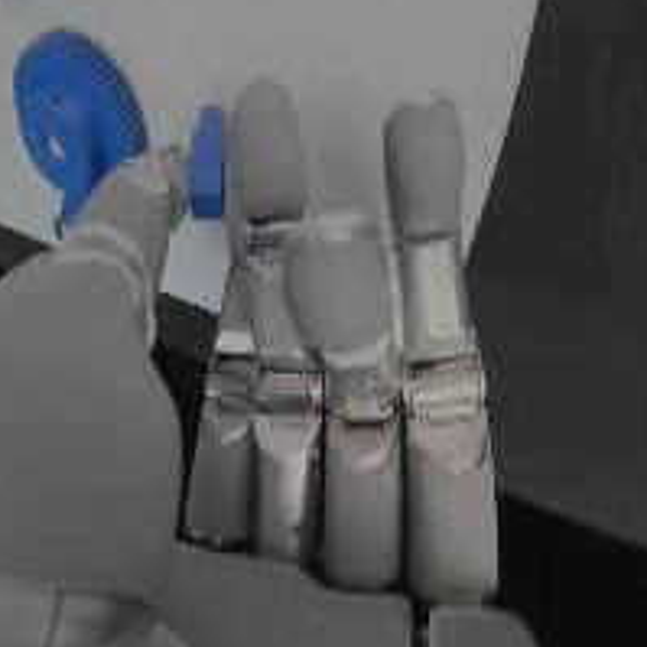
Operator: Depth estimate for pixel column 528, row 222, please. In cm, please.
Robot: 13.3 centimetres from the camera.
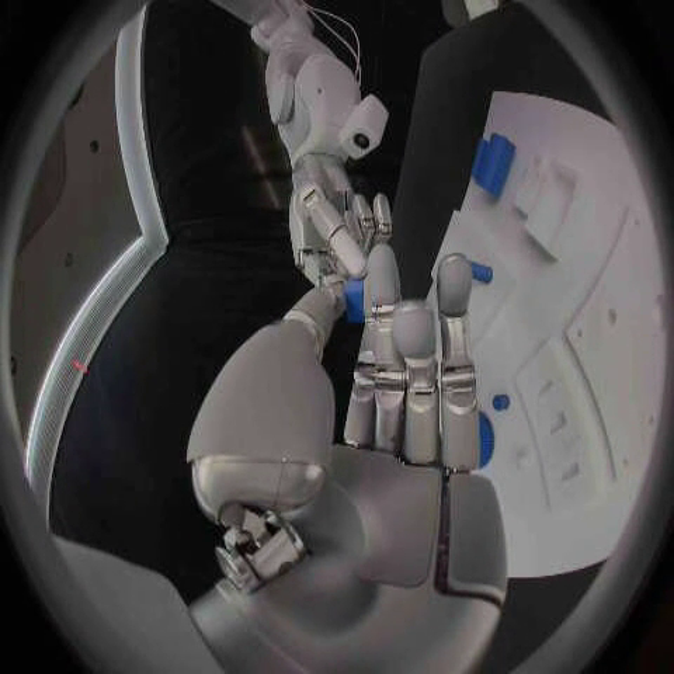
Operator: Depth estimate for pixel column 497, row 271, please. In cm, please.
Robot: 16.9 centimetres from the camera.
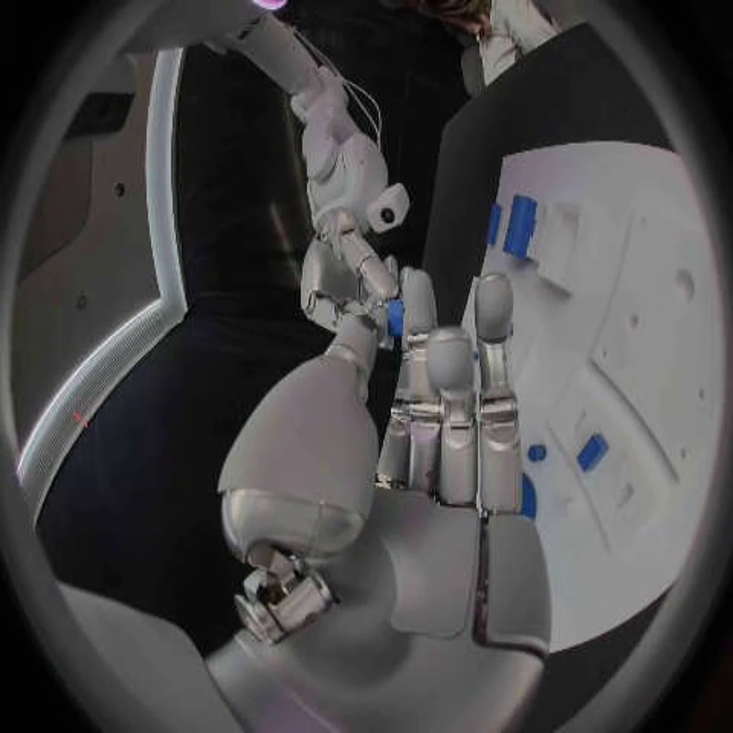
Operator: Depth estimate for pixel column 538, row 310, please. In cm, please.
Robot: 18.3 centimetres from the camera.
